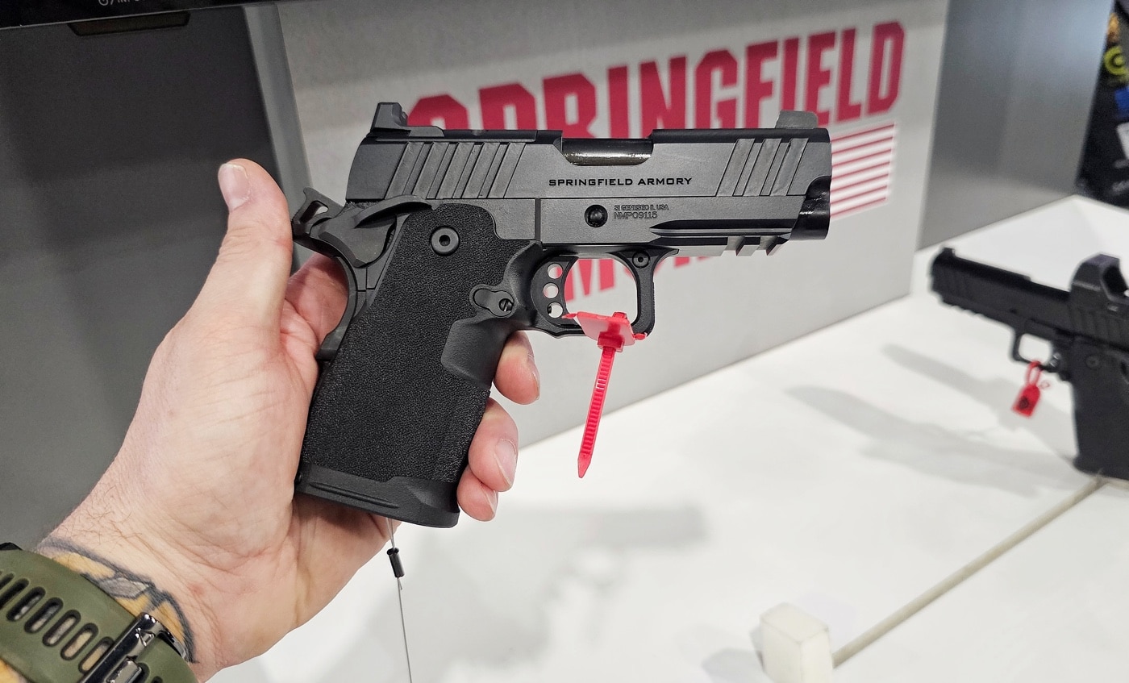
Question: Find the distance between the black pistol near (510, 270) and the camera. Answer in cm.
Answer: ~32.9 centimetres

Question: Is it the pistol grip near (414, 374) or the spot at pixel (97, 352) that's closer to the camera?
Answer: The pistol grip near (414, 374)

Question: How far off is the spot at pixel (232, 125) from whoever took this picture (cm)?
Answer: ~45.2 centimetres

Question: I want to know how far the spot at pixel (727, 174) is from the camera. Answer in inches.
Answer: ~13.0 inches

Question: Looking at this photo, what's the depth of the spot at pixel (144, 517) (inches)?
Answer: ~11.9 inches

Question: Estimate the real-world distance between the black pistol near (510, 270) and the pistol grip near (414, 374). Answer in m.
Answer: ~0.049 metres

